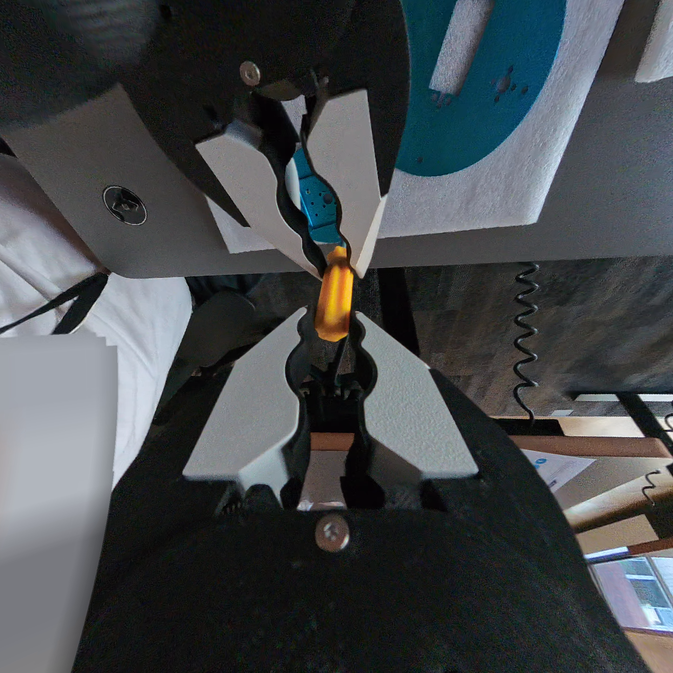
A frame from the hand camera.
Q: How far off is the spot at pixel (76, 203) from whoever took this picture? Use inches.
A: Relative to the camera, the spot at pixel (76, 203) sits at a depth of 9.8 inches.
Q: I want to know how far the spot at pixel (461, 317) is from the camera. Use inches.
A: Measured from the camera, the spot at pixel (461, 317) is 50.1 inches away.
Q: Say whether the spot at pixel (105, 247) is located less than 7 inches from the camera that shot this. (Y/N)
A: N.
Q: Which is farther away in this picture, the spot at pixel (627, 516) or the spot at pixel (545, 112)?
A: Of the spot at pixel (627, 516) and the spot at pixel (545, 112), the one sitting further away is the spot at pixel (627, 516).
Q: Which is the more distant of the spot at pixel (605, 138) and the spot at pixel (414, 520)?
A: Of the spot at pixel (605, 138) and the spot at pixel (414, 520), the more distant from the viewpoint is the spot at pixel (605, 138).
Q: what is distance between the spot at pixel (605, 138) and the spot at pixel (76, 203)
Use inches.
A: As the crow flies, the spot at pixel (605, 138) to the spot at pixel (76, 203) is 16.8 inches.
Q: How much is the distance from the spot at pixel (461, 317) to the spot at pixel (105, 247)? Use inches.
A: A straight line from the spot at pixel (461, 317) to the spot at pixel (105, 247) would be 50.0 inches long.
